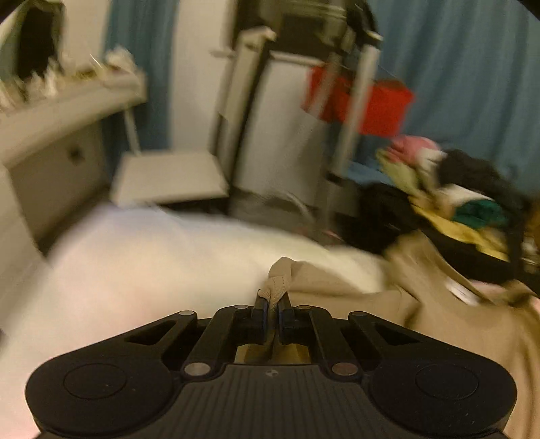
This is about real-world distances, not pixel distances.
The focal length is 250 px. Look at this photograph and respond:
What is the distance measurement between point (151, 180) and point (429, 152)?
37.79 inches

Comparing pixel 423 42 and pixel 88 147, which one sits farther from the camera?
pixel 88 147

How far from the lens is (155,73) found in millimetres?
991

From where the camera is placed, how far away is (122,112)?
1062mm

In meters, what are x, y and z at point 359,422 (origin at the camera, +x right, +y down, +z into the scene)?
(0.018, 0.041, 0.040)

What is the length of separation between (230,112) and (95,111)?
640 mm

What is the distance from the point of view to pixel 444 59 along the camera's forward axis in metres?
0.723

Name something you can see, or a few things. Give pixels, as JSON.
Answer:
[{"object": "white dresser", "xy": [51, 135]}]

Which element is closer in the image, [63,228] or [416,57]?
[416,57]

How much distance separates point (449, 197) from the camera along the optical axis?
706 mm

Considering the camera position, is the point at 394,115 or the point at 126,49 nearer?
the point at 394,115

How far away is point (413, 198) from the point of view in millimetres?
786

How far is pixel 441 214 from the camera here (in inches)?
28.34

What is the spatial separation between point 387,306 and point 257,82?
623 millimetres

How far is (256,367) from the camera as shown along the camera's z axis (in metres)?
0.060

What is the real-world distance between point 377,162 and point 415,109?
1.187ft

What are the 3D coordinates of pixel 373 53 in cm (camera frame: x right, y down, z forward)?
(23.9, -43.3, 45.4)

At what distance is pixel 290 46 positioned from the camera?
0.958 m
